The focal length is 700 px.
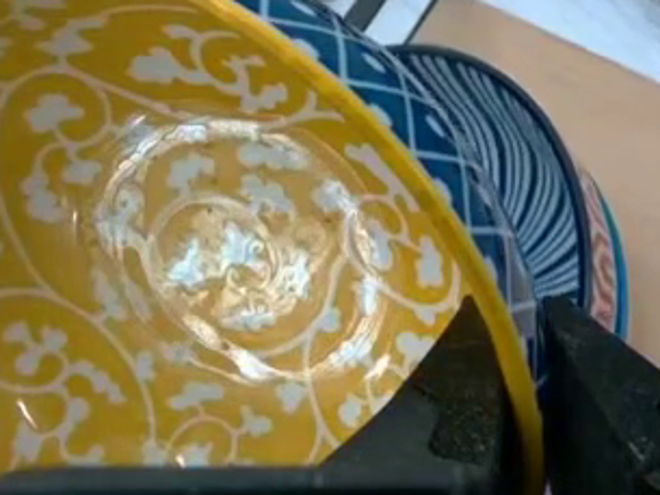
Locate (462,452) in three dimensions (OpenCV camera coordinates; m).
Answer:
(0.011, 0.018, 0.060)

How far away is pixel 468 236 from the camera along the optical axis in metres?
0.082

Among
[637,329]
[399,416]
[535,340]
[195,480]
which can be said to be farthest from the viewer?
[637,329]

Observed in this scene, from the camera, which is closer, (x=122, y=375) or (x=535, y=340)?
(x=535, y=340)

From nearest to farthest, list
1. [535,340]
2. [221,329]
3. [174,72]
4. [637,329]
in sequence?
[535,340] → [174,72] → [221,329] → [637,329]

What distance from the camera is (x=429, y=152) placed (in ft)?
0.273

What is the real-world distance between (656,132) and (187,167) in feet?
0.506

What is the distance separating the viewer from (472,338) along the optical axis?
0.087 metres

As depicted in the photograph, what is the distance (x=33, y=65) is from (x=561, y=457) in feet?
0.378

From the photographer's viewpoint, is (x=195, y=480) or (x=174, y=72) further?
(x=174, y=72)

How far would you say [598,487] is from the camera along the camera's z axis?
66 mm

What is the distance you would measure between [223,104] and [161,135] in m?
0.018

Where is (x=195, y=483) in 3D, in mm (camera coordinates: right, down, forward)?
(-6, 12, 37)

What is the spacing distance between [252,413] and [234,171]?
2.11 inches

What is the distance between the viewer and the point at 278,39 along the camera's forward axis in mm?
83

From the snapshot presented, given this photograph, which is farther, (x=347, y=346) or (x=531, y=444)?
(x=347, y=346)

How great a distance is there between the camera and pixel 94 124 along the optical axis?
5.96 inches

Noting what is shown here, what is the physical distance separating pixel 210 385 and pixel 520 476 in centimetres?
9.6

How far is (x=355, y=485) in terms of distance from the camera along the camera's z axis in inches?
1.40

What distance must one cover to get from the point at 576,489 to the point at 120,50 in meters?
0.108

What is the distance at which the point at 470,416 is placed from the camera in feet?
0.218

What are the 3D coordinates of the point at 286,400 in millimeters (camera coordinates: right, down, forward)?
(-9, 33, 159)

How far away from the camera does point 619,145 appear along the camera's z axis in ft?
0.740
